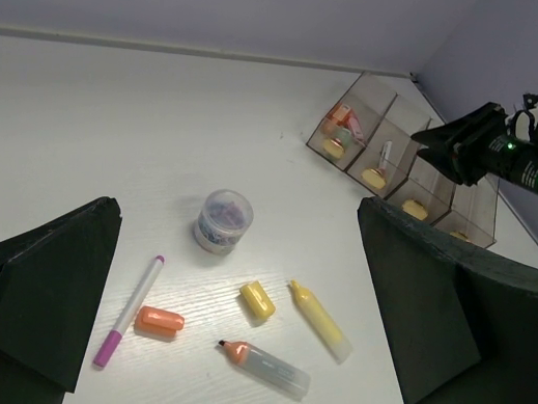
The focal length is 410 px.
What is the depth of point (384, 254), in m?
0.12
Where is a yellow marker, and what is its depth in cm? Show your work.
Position in the image: (309, 305)
Edge pixels: (292, 280), (347, 357)
Size in the image = sqrt((347 - 292)^2 + (357 - 280)^2) = 95 px
Physical size ≈ 10.4 cm
Distance from the camera = focal length * physical size / size in the image = 410 * 10.4 / 95 = 44.9 cm
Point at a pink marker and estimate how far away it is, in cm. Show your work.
Position in the image: (104, 354)
Edge pixels: (98, 364), (162, 256)
Size in the image = sqrt((162 - 98)^2 + (364 - 256)^2) = 126 px
Physical size ≈ 12.1 cm
Distance from the camera = focal length * physical size / size in the image = 410 * 12.1 / 126 = 39.4 cm
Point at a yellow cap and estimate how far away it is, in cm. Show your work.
Position in the image: (254, 294)
Edge pixels: (247, 284), (269, 317)
Size in the image = sqrt((269 - 247)^2 + (317 - 284)^2) = 40 px
Physical size ≈ 4.2 cm
Distance from the camera = focal length * physical size / size in the image = 410 * 4.2 / 40 = 43.0 cm
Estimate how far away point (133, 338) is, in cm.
39.0
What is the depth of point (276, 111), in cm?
70.0
